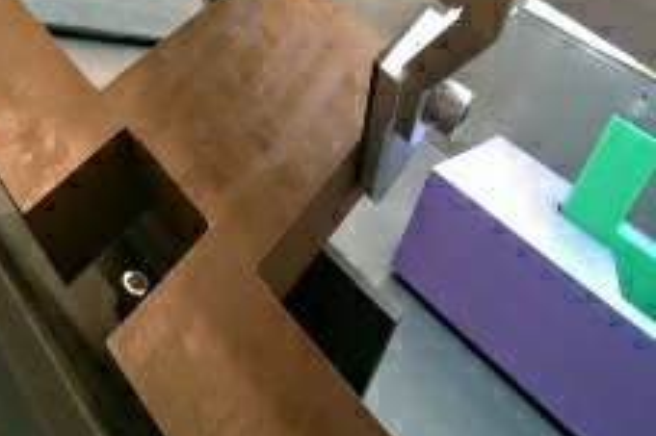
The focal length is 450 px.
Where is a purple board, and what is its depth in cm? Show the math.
Pixel: (486, 246)
Endpoints: (511, 374), (612, 263)
Size in the image = √((612 - 511)² + (374 - 263)²) = 150 px
Actual size ≈ 8.1 cm
Depth = focal length · actual size / size in the image = 450 · 8.1 / 150 = 24.3 cm
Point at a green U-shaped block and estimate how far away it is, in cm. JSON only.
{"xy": [622, 160], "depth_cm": 27.3}
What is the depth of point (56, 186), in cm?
11.2
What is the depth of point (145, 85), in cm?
12.8
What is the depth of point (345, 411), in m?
0.089
